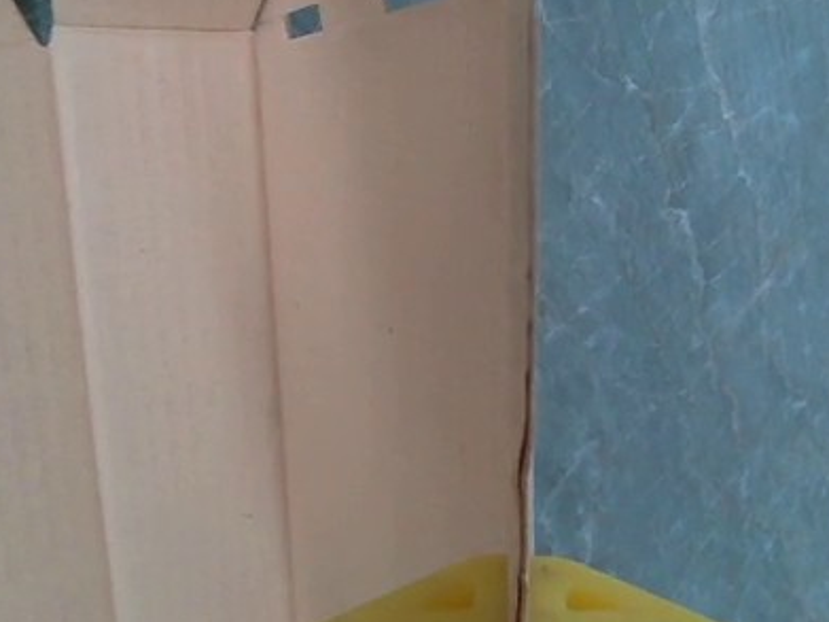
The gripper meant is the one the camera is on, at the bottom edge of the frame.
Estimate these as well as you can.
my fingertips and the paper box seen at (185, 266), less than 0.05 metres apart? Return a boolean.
false
